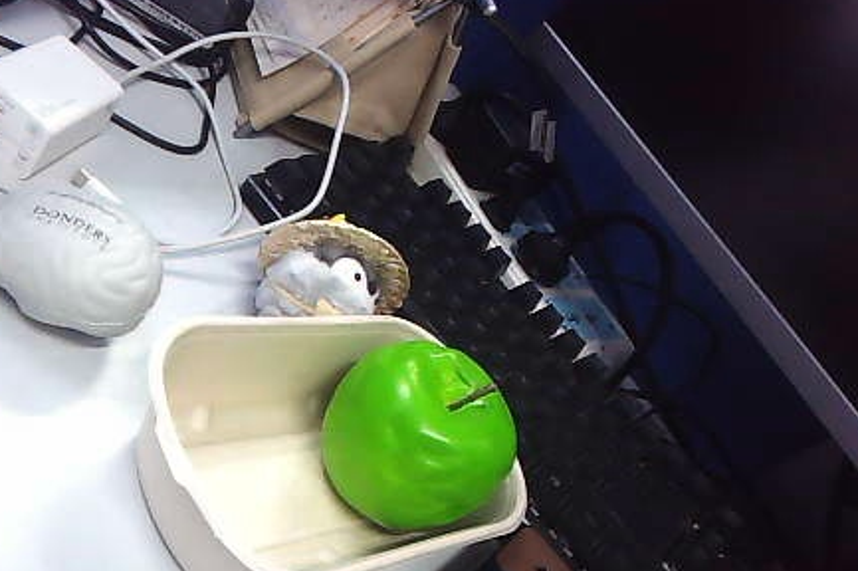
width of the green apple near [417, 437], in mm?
80 mm
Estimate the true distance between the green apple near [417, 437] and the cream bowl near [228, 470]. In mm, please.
79 mm
